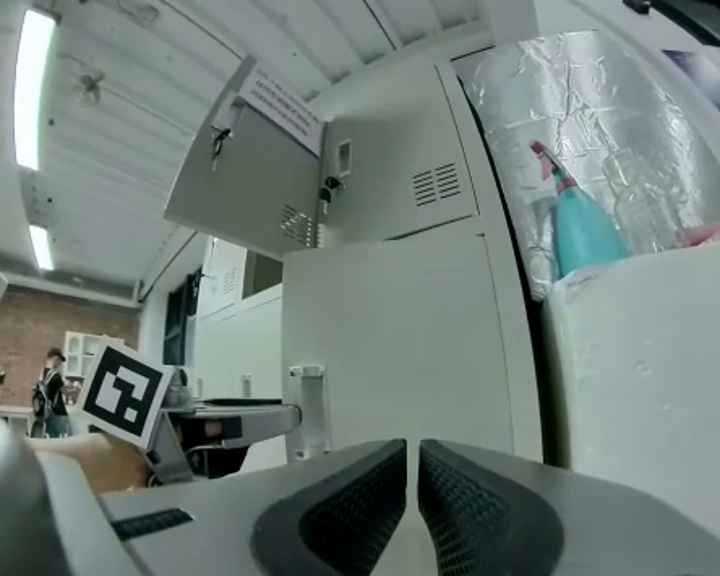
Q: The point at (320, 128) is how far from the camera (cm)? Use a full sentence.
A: The z-distance from the camera to the point at (320, 128) is 56.9 cm.
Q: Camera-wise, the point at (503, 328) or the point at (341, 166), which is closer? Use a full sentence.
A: Looking at the point at (503, 328) and the point at (341, 166), what sits nearer the lens is the point at (503, 328).
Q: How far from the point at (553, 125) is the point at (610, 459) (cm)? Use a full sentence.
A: The distance of the point at (610, 459) from the point at (553, 125) is about 52.5 cm.
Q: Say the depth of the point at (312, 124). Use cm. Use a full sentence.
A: The point at (312, 124) appears at a camera distance of 54.7 cm.
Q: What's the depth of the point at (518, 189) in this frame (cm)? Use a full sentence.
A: The camera is separated from the point at (518, 189) by 34.7 cm.
